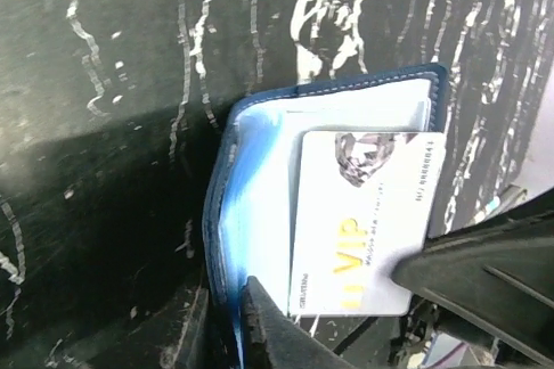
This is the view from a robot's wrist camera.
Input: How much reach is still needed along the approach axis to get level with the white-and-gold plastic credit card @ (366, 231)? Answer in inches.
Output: 1.7 in
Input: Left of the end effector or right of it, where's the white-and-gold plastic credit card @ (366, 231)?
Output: right
